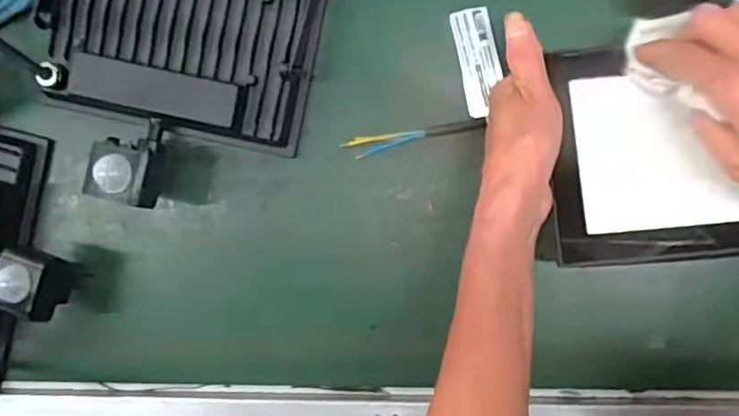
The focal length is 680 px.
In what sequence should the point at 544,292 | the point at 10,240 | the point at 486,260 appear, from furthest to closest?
1. the point at 10,240
2. the point at 544,292
3. the point at 486,260

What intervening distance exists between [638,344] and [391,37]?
0.264m

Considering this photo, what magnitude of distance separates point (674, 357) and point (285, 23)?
34.0 cm

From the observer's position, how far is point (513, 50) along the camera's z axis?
0.404 m

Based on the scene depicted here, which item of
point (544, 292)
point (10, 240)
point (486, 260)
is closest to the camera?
point (486, 260)

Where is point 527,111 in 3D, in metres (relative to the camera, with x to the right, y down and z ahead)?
(0.091, -0.055, 0.381)

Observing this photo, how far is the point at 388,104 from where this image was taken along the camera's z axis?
0.468m

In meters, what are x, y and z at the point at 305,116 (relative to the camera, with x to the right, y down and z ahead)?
(-0.042, -0.062, 0.467)

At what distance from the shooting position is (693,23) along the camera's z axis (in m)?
0.355

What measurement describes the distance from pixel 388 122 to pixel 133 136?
0.173 m

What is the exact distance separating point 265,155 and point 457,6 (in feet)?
0.537

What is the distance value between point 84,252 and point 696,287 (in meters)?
0.424

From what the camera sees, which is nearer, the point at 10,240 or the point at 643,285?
the point at 643,285

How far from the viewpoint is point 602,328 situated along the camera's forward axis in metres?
0.436

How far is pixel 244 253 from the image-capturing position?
19.17 inches

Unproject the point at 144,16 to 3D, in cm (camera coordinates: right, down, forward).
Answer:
(-14.9, -12.7, 47.0)

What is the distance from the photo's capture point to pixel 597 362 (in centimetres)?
43.6

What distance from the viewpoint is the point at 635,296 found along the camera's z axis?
435 millimetres

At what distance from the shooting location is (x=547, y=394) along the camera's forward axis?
0.454 metres

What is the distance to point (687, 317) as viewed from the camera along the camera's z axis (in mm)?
432

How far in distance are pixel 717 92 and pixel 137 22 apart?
364 millimetres

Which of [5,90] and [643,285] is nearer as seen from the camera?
[643,285]

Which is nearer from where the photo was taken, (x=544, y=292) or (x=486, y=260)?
(x=486, y=260)
